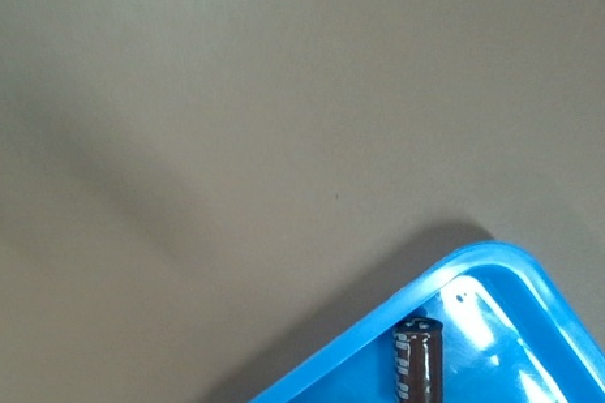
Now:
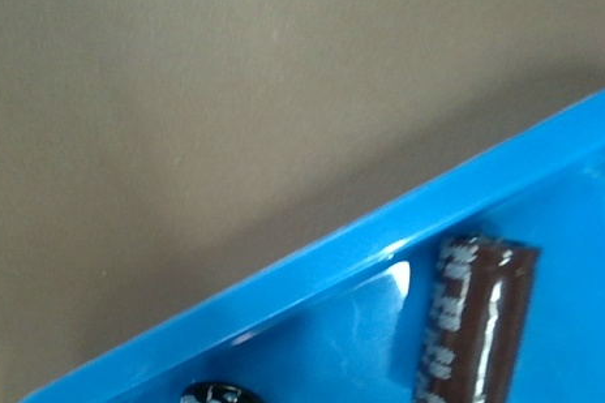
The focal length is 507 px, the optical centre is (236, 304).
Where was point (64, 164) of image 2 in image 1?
[182, 318]
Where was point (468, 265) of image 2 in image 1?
[407, 342]
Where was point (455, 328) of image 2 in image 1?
[406, 373]
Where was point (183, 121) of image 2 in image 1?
[243, 286]
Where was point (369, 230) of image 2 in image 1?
[352, 336]
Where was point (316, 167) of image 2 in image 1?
[319, 296]
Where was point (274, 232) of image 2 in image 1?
[303, 333]
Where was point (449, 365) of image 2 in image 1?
[407, 392]
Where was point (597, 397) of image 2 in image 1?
[500, 388]
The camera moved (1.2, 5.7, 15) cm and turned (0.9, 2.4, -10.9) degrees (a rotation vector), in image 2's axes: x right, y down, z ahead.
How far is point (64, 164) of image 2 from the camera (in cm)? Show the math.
Same point in image 1: (182, 318)
Lens distortion: small
With the camera's turn undone = (182, 318) rotated by (-0.9, -2.4, 10.9) degrees = (158, 313)
Disparity in y = 313 − 164 = 149 px
Pixels from centre = 313 − 304 = 9 px
Depth = (focal length × move down − pixels from centre × move ahead) / disparity = (507 × 5.7 − 9 × 15) / 149 = (2889.9 − 135) / 149 = 2754.9 / 149 = 18.5 cm
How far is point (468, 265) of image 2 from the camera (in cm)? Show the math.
Same point in image 1: (407, 342)
Lens distortion: small
With the camera's turn undone = (407, 342) rotated by (-0.9, -2.4, 10.9) degrees = (373, 379)
Disparity in y = 379 − 265 = 114 px
Pixels from centre = 379 − 304 = 75 px
Depth = (focal length × move down − pixels from centre × move ahead) / disparity = (507 × 5.7 − 75 × 15) / 114 = (2889.9 − 1125) / 114 = 1764.9 / 114 = 15.5 cm
